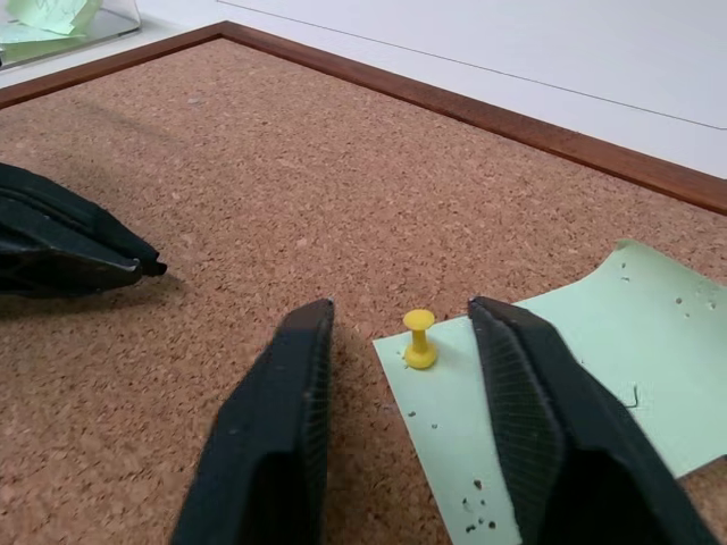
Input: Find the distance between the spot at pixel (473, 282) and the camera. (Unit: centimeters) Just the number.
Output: 11.9
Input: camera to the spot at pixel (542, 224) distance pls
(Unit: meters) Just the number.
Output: 0.136
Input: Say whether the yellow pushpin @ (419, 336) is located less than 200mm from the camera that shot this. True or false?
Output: True
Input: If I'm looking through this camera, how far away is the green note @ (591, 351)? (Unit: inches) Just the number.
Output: 4.0
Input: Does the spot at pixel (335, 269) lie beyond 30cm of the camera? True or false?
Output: False
